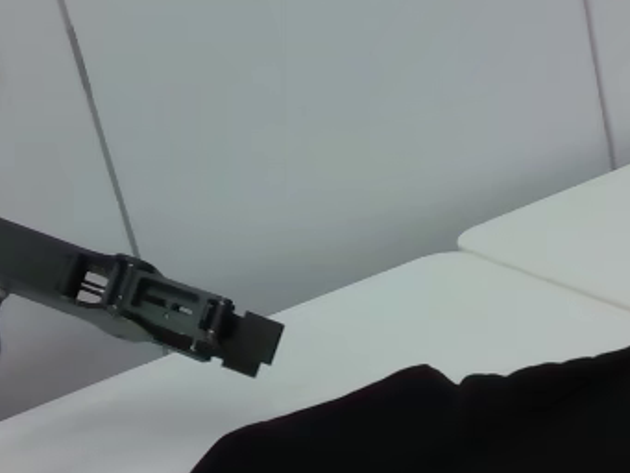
the surface at column 497, row 438 camera distance	53.5 cm
the surface at column 91, row 191 / the surface at column 377, row 263 distance	23.6 cm
nearer the camera, the surface at column 377, row 263 or the surface at column 623, row 266	The surface at column 623, row 266
estimated depth of the surface at column 91, row 191	79.5 cm
the surface at column 108, row 438-the surface at column 412, row 278 closer to camera	The surface at column 108, row 438
the surface at column 483, row 100 z-depth	88.7 cm
